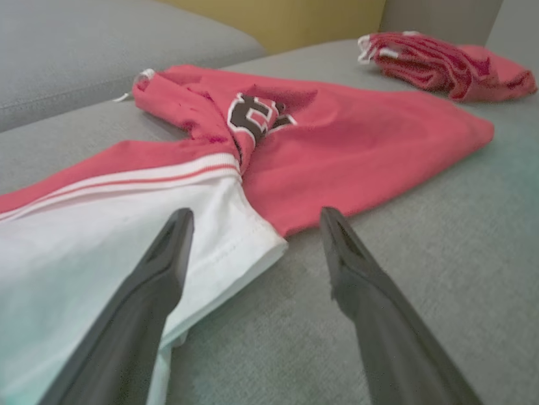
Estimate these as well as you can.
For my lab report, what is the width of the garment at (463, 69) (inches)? 1.8 inches
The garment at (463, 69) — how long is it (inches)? 7.8 inches
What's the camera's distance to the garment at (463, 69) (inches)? 12.1 inches
